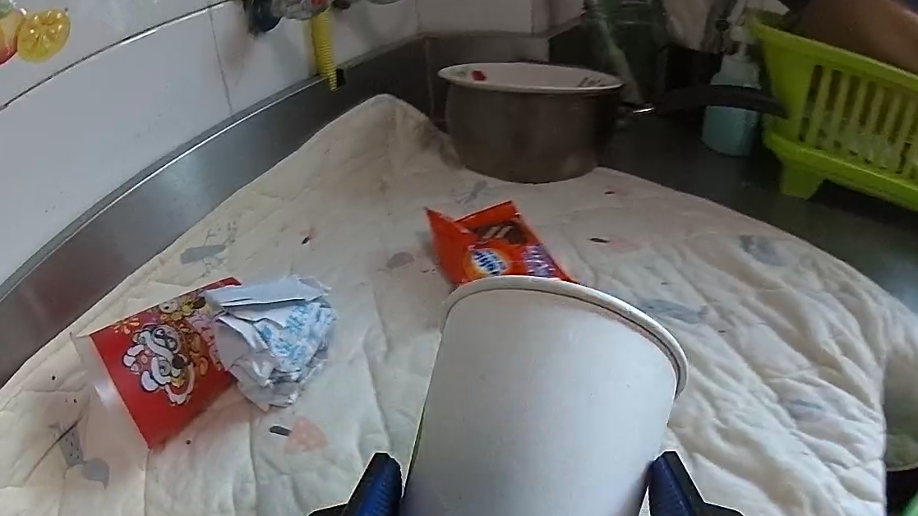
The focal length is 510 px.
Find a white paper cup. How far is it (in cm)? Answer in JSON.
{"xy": [537, 459], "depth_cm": 10.3}
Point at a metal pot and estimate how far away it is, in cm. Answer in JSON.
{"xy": [528, 122], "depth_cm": 43.1}
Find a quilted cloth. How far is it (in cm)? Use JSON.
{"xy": [768, 378], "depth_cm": 28.8}
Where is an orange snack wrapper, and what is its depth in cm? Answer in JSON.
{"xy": [489, 246], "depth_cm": 33.9}
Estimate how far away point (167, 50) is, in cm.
27.8
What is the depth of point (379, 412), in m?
0.276
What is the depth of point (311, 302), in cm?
26.6
